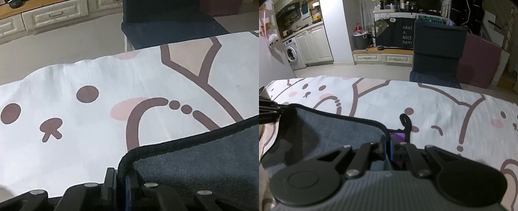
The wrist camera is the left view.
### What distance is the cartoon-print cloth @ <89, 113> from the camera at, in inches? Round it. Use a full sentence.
The cartoon-print cloth @ <89, 113> lies at roughly 10 in from the camera.

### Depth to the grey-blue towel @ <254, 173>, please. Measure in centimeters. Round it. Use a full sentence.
From the lens, the grey-blue towel @ <254, 173> is about 19 cm away.

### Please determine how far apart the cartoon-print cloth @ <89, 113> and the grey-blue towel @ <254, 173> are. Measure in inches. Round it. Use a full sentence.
The actual distance between the cartoon-print cloth @ <89, 113> and the grey-blue towel @ <254, 173> is close to 7 in.

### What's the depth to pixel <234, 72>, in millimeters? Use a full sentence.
The depth of pixel <234, 72> is 290 mm.

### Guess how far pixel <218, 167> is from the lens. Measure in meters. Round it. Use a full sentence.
Along the camera's viewing axis, pixel <218, 167> is 0.19 m out.

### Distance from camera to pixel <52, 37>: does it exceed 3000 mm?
no

